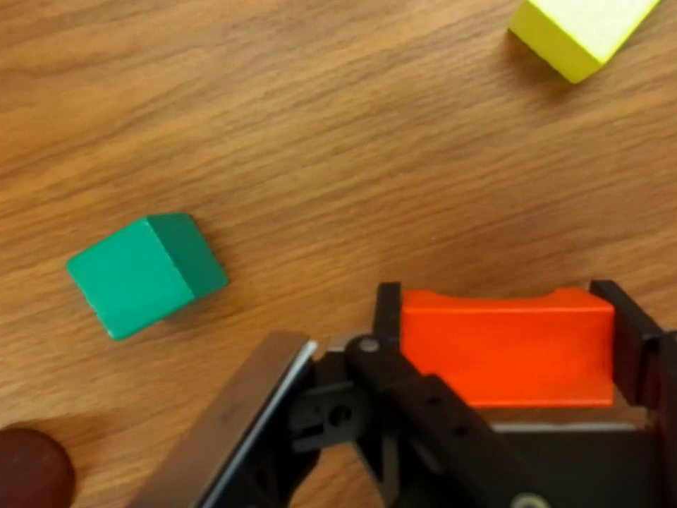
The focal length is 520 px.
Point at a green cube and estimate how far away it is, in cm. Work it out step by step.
Location: (135, 279)
Opposite edges: (121, 228), (170, 314)
Apparent size = sqrt((170 - 121)**2 + (314 - 228)**2) = 99 px
Actual size ~ 2.8 cm
Distance from the camera = focal length * actual size / apparent size = 520 * 2.8 / 99 = 14.7 cm
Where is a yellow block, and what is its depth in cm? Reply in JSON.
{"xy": [579, 34], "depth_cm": 14.0}
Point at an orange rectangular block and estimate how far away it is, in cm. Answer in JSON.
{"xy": [508, 353], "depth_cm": 14.3}
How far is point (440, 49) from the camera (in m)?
0.17
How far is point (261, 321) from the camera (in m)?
0.18
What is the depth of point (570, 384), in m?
0.14
